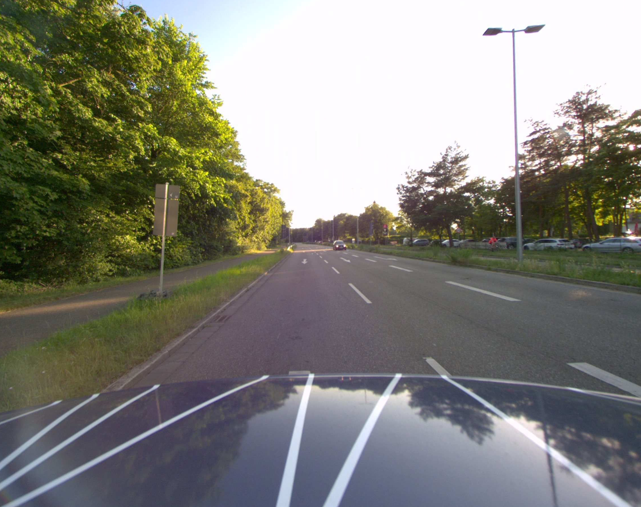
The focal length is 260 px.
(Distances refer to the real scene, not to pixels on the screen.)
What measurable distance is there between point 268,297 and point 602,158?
47.5 m

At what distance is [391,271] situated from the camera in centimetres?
1339

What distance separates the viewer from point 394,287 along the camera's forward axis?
9.11 meters

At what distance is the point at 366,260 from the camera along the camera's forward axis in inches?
794

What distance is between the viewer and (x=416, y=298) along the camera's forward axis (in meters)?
7.37

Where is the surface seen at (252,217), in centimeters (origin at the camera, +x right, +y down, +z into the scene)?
(-832, -442, 3111)

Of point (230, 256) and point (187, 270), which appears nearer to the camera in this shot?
point (187, 270)

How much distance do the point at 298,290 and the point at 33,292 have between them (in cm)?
783

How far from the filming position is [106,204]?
9111mm

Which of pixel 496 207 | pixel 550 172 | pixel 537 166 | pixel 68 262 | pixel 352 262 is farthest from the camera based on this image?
pixel 496 207

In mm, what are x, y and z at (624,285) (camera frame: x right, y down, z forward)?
(7986, 834, 7105)

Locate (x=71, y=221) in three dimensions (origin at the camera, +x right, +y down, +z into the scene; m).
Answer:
(-8.10, -1.03, 8.07)

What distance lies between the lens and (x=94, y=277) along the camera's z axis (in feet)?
30.4

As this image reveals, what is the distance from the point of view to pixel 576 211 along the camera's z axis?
45421mm

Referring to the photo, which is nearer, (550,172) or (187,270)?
(187,270)

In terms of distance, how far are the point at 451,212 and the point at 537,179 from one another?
62.3ft

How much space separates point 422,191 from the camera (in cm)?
4087

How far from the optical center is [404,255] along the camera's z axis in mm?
21802

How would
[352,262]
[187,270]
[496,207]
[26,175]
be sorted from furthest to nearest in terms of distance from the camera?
[496,207] > [352,262] > [187,270] > [26,175]

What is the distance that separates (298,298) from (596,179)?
4258 cm

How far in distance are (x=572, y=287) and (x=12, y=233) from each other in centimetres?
1636

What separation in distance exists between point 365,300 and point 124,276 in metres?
9.78

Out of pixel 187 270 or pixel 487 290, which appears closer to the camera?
pixel 487 290
